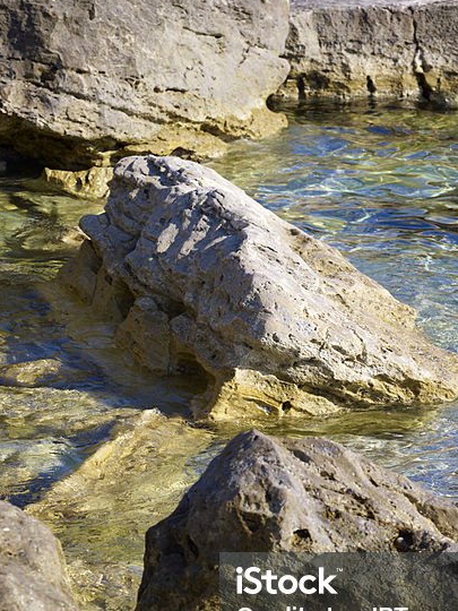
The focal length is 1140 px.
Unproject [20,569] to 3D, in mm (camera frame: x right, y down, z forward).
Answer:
(-389, 493, 2114)

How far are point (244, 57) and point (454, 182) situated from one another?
1998 mm

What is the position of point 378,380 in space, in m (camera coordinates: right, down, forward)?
(0.62, 0.31, 4.77)

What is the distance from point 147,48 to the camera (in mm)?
8282

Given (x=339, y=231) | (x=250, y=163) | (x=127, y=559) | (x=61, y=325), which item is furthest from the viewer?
(x=250, y=163)

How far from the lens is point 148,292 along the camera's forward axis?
533cm

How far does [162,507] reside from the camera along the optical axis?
385cm

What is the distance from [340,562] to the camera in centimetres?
242

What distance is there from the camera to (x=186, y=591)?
2460mm

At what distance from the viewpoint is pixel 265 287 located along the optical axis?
4665mm

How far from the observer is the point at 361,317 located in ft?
16.2

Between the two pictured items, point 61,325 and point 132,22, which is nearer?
point 61,325

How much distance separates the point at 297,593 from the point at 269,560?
10 cm

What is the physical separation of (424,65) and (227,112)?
2514 mm

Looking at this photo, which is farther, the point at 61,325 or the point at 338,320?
the point at 61,325

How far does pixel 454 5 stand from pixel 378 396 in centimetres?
672

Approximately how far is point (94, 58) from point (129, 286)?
9.78ft

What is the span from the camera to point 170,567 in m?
2.54

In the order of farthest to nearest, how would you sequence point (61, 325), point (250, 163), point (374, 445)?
point (250, 163) > point (61, 325) > point (374, 445)

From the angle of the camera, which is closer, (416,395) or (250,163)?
(416,395)

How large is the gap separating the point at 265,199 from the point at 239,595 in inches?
222

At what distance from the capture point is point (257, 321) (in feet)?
15.1

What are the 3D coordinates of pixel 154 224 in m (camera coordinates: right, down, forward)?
(-0.35, -0.38, 5.46)
